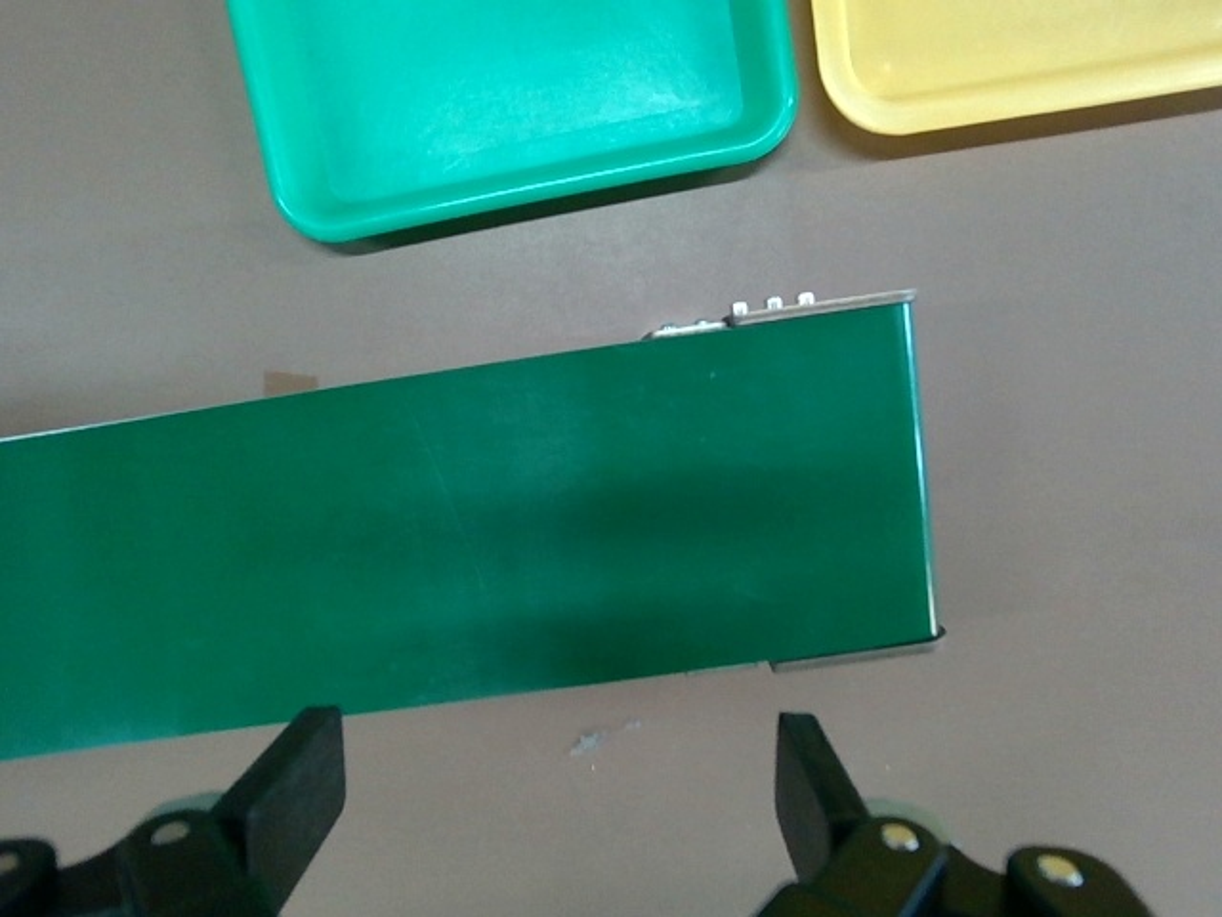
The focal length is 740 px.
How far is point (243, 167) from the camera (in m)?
0.373
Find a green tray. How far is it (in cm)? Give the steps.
Pixel: (409, 113)
Endpoints: (254, 120), (791, 120)
Size in pixels = 791 − 254 = 537 px
Real size ≈ 25.3 cm
Distance from the camera = focal length × real size ÷ size in pixels = 740 × 25.3 ÷ 537 = 34.9 cm
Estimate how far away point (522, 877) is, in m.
0.431
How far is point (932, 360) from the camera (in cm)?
37.9
